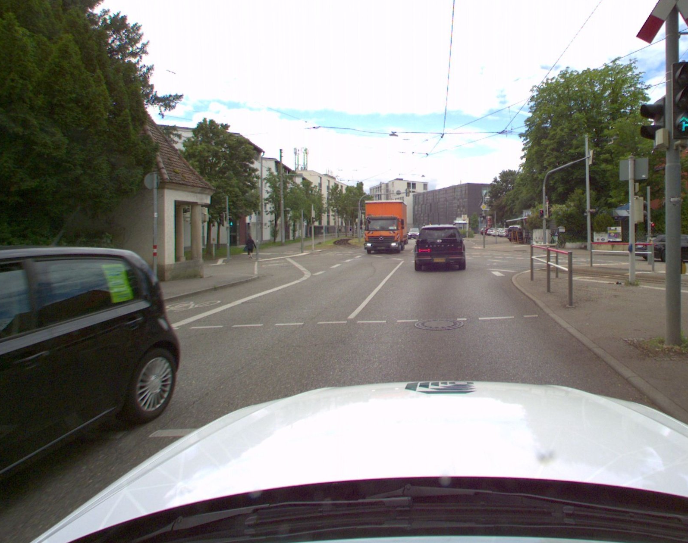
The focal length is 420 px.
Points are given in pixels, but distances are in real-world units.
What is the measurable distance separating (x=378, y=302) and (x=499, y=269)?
273 inches

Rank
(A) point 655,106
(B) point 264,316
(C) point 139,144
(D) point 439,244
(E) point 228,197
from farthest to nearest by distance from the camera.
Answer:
(E) point 228,197
(D) point 439,244
(C) point 139,144
(B) point 264,316
(A) point 655,106

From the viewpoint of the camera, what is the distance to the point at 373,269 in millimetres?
16785

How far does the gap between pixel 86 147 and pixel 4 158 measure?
5.18ft

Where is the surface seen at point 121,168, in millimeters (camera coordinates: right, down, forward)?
(-5523, -2696, 12038)

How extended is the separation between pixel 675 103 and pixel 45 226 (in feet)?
44.9

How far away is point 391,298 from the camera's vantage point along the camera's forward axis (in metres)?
9.13

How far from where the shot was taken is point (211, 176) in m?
32.4

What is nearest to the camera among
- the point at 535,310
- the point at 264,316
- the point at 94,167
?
the point at 535,310

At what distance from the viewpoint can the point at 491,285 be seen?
10.1 meters

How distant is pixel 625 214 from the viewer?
27.9m

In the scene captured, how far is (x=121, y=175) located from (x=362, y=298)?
732 cm

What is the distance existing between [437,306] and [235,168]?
1118 inches

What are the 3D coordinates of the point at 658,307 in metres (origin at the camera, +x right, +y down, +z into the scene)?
(5.20, 0.65, 6.12)

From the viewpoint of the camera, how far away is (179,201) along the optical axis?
15664 millimetres

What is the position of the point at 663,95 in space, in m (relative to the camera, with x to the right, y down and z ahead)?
(3.78, -2.04, 4.12)

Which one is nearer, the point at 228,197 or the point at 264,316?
the point at 264,316

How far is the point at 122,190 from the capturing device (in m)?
12.3

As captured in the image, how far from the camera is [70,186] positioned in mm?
11510

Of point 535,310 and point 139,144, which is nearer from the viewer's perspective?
point 535,310

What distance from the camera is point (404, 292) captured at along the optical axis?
32.6ft

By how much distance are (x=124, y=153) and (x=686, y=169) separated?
31735 millimetres

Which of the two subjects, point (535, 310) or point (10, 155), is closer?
point (535, 310)
